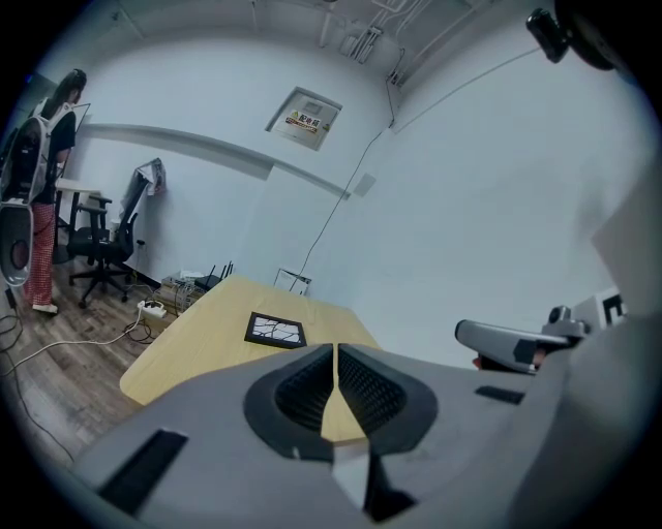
larger camera distance the spot at pixel x=340, y=180 or the spot at pixel x=254, y=330:
the spot at pixel x=340, y=180
straight-line distance the spot at pixel x=210, y=369 to the spot at pixel x=254, y=330:
5.6 inches
depth at the spot at pixel x=227, y=170:
38.8 inches
less depth (the spot at pixel x=381, y=209 vs the spot at pixel x=210, y=369):
the spot at pixel x=210, y=369
